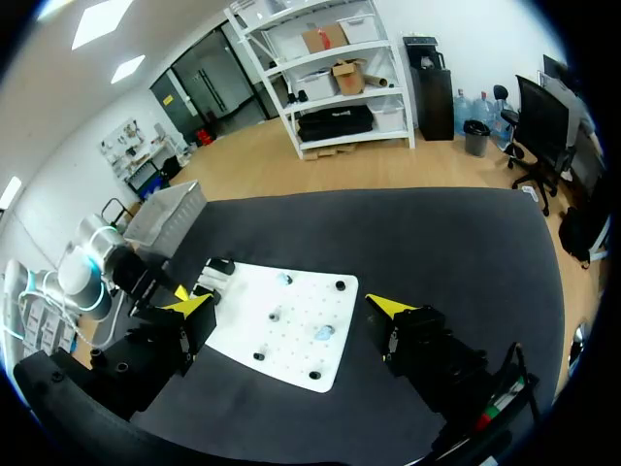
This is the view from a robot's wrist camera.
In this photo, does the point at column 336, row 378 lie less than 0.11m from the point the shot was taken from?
No

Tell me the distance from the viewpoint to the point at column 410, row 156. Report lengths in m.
1.49m

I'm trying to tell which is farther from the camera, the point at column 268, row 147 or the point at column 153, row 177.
The point at column 153, row 177

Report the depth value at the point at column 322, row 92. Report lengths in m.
1.44m

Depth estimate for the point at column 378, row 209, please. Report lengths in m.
0.33m

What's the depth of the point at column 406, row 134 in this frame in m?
1.50m

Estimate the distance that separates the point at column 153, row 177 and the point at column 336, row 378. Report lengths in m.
4.26m

